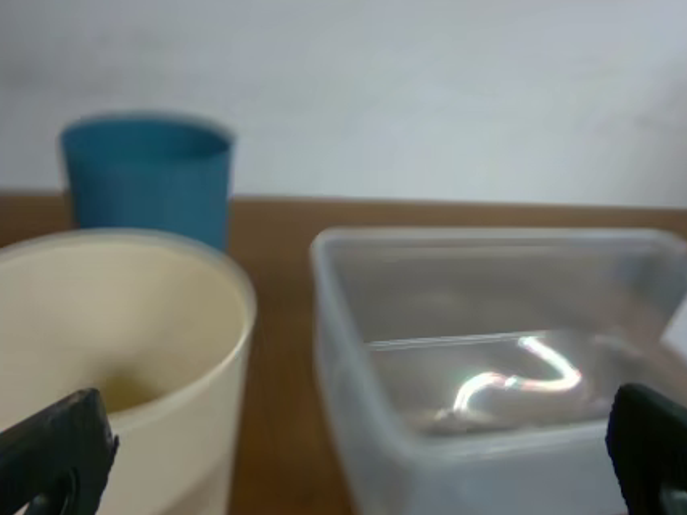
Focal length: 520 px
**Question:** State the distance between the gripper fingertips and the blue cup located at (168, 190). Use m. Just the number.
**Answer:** 0.194

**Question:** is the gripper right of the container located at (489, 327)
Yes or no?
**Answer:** no

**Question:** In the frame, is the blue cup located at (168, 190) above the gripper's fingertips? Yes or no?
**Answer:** yes

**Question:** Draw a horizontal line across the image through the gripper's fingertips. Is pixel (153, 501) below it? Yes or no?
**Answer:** yes

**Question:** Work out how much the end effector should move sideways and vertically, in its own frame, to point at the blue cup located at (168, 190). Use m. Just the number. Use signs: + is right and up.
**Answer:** -0.096, -0.023

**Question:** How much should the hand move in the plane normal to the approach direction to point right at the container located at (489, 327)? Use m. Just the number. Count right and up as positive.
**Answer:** 0.105, -0.197

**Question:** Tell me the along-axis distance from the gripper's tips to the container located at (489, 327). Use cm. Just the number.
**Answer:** 29.0

